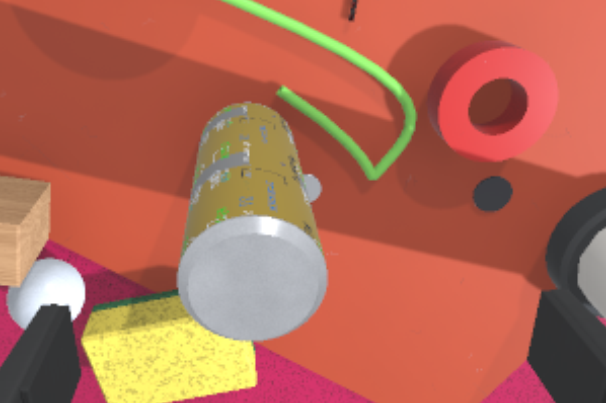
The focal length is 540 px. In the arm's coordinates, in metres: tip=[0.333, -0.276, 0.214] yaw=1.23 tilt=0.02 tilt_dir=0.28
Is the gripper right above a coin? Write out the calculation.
Coin: at (313, 187)
Where the gripper would land: (262, 70)
Offset right in the image ≈ 0.029 m
Offset up in the image ≈ -0.070 m
Image right, in the arm's axes = (cos(yaw), sin(yaw)) = (cos(1.23), sin(1.23)) = (0.334, 0.942)
Image up, in the arm's axes = (-sin(yaw), cos(yaw)) = (-0.942, 0.334)
Move = offset right * image right + offset up * image up = 0.029 * (0.334, 0.942) + (-0.070) * (-0.942, 0.334) = (0.076, 0.004) m
Goal = tip + move = (0.333, -0.276) + (0.076, 0.004) = (0.409, -0.272) m
Length of the move = sqrt(0.076^2 + 0.004^2) = 0.076 m
Lined up (within 0.02 m)? 0.076 >= 0.02, so no
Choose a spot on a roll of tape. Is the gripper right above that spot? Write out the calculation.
Roll of tape: at (517, 114)
Where the gripper would land: (262, 70)
Offset right in the image ≈ 0.139 m
Offset up in the image ≈ -0.024 m
Image right, in the arm's axes = (cos(yaw), sin(yaw)) = (cos(1.23), sin(1.23)) = (0.334, 0.942)
Image up, in the arm's axes = (-sin(yaw), cos(yaw)) = (-0.942, 0.334)
Move = offset right * image right + offset up * image up = 0.139 * (0.334, 0.942) + (-0.024) * (-0.942, 0.334) = (0.069, 0.123) m
Goal = tip + move = (0.333, -0.276) + (0.069, 0.123) = (0.402, -0.153) m
Length of the move = sqrt(0.069^2 + 0.123^2) = 0.141 m
Lined up (within 0.02 m)? 0.141 >= 0.02, so no
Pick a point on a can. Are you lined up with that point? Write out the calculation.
Can: at (250, 231)
Where the gripper would land: (262, 70)
Offset right in the image ≈ -0.010 m
Offset up in the image ≈ -0.020 m
Image right, in the arm's axes = (cos(yaw), sin(yaw)) = (cos(1.23), sin(1.23)) = (0.334, 0.942)
Image up, in the arm's axes = (-sin(yaw), cos(yaw)) = (-0.942, 0.334)
Move = offset right * image right + offset up * image up = -0.010 * (0.334, 0.942) + (-0.020) * (-0.942, 0.334) = (0.015, -0.016) m
Goal = tip + move = (0.333, -0.276) + (0.015, -0.016) = (0.348, -0.292) m
Length of the move = sqrt(0.015^2 + (-0.016)^2) = 0.022 m
Lined up (within 0.02 m)? 0.022 >= 0.02, so no
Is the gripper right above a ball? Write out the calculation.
Ball: at (45, 288)
Where the gripper would land: (262, 70)
Offset right in the image ≈ -0.123 m
Offset up in the image ≈ -0.113 m
Image right, in the arm's axes = (cos(yaw), sin(yaw)) = (cos(1.23), sin(1.23)) = (0.334, 0.942)
Image up, in the arm's axes = (-sin(yaw), cos(yaw)) = (-0.942, 0.334)
Move = offset right * image right + offset up * image up = -0.123 * (0.334, 0.942) + (-0.113) * (-0.942, 0.334) = (0.065, -0.154) m
Goal = tip + move = (0.333, -0.276) + (0.065, -0.154) = (0.398, -0.430) m
Length of the move = sqrt(0.065^2 + (-0.154)^2) = 0.167 m
Lined up (within 0.02 m)? 0.167 >= 0.02, so no
